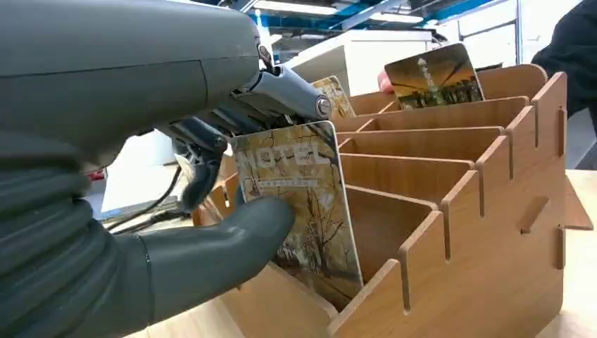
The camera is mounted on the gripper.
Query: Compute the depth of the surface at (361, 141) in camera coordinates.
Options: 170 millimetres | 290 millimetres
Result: 170 millimetres
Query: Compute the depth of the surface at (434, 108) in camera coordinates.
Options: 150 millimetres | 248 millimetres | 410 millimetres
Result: 150 millimetres
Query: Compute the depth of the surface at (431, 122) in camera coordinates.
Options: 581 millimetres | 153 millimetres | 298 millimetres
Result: 153 millimetres
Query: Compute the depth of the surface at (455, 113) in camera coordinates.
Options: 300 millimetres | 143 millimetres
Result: 143 millimetres
